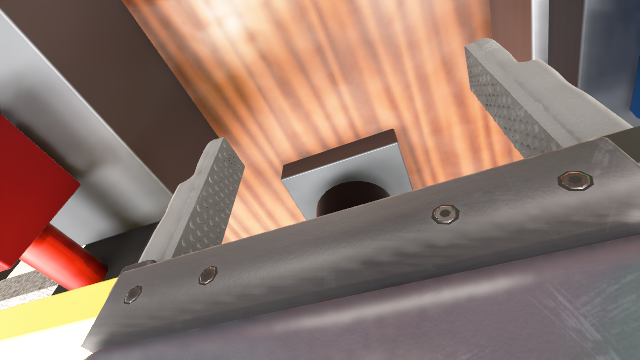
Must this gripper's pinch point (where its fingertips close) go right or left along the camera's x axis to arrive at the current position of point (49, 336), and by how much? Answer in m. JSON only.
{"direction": "left", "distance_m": 0.129}

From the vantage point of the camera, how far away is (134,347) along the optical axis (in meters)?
0.066

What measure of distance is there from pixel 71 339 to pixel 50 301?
2.6cm

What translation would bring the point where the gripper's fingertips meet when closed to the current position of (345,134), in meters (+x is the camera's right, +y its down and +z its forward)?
(0.020, -0.022, 0.234)

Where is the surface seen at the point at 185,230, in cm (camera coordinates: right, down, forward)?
(-4.6, 1.7, 11.6)

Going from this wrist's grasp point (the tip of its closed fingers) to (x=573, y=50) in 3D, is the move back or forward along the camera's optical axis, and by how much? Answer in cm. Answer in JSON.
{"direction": "forward", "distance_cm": 6.0}

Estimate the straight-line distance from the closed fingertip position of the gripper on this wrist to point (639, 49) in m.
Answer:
0.199

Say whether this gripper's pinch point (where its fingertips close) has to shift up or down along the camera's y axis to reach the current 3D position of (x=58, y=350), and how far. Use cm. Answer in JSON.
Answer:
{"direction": "down", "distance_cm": 11.0}

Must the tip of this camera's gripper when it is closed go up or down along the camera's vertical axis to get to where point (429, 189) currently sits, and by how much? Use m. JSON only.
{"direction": "down", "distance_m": 0.032}

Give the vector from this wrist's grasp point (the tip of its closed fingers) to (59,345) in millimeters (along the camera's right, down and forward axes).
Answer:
(-129, 106, 1)

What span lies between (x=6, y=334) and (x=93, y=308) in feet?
0.171

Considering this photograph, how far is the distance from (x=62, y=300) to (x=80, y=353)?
0.087ft

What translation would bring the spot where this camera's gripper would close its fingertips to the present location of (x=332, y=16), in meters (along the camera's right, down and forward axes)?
(0.002, -0.119, 0.154)

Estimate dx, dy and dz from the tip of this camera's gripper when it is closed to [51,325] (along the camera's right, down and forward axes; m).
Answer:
(-0.127, 0.094, -0.005)

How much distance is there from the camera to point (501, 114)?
0.113 meters

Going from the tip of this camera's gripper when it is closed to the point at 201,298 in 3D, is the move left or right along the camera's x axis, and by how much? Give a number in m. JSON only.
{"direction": "left", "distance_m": 0.033}

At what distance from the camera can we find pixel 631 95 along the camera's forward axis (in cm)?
22.5

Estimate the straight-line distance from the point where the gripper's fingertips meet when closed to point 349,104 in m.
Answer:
0.217

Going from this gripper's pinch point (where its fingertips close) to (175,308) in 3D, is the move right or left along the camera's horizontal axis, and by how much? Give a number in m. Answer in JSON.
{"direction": "left", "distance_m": 0.039}

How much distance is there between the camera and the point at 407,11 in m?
0.303
